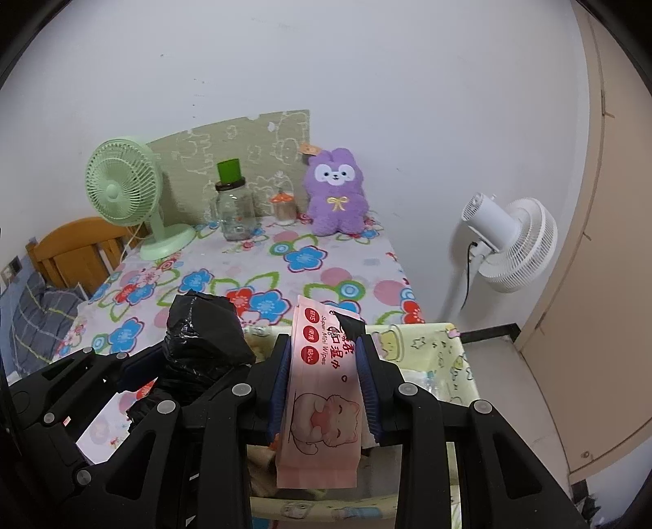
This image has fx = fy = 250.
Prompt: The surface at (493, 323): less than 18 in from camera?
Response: No

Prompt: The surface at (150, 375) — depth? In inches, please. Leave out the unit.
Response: 4

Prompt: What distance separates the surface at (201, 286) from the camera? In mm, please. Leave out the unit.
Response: 428

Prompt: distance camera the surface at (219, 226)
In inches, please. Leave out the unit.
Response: 25

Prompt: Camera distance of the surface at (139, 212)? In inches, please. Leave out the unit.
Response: 17

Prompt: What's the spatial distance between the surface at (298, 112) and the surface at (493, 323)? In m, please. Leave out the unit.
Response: 1.22

